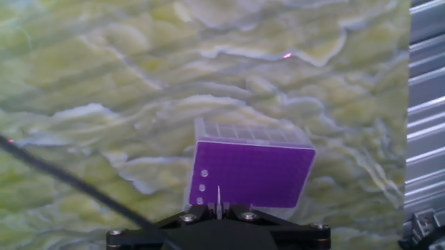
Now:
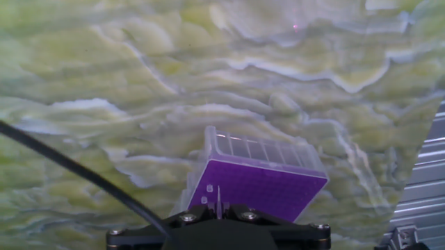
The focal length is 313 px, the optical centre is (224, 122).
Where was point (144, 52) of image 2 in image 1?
[126, 53]
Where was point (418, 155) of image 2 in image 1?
[407, 125]
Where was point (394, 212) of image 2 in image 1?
[405, 195]
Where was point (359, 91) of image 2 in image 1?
[326, 63]
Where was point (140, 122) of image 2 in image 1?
[134, 123]
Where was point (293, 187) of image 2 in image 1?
[283, 163]
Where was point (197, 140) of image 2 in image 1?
[189, 135]
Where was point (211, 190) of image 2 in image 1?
[205, 175]
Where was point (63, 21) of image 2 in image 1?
[55, 34]
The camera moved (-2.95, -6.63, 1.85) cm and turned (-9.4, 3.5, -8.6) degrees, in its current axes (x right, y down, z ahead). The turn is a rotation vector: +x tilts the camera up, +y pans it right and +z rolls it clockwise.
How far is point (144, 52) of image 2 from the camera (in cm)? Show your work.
In image 1: (126, 53)
Lens distortion: small
Corrected for the turn = (126, 53) rotated by (9.4, -3.5, 8.6) degrees = (115, -22)
Shift in y = -22 - 52 = -74 px
Pixels from centre = -22 - 122 = -144 px
Depth = (focal length · move down - pixels from centre · move ahead) / shift = (313 · (-6.63) - (-144) · 1.85) / (-74) = (-2075.19 - (-266.4)) / (-74) = -1808.79 / (-74) = 24.4 cm
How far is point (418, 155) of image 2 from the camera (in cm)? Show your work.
In image 1: (407, 125)
Lens distortion: small
Corrected for the turn = (407, 125) rotated by (9.4, -3.5, 8.6) degrees = (384, 100)
Shift in y = 100 - 155 = -55 px
Pixels from centre = 100 - 122 = -22 px
Depth = (focal length · move down - pixels from centre · move ahead) / shift = (313 · (-6.63) - (-22) · 1.85) / (-55) = (-2075.19 - (-40.7)) / (-55) = -2034.49 / (-55) = 37.0 cm
